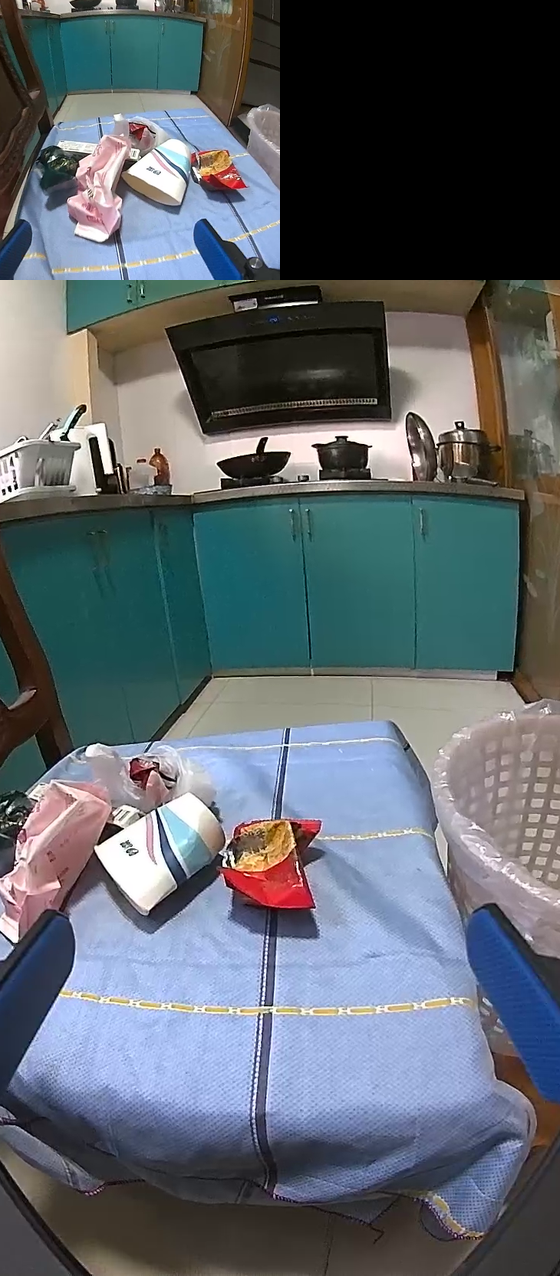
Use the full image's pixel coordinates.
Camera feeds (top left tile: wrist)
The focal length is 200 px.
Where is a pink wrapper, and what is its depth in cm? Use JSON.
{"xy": [100, 187], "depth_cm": 21.8}
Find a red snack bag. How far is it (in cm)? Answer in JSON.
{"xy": [217, 169], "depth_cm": 26.6}
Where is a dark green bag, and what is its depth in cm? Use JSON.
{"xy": [57, 167], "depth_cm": 26.1}
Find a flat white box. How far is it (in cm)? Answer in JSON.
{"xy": [74, 147], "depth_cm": 31.2}
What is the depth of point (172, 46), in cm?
147.6
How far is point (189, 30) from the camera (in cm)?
135.2
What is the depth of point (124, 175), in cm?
27.8
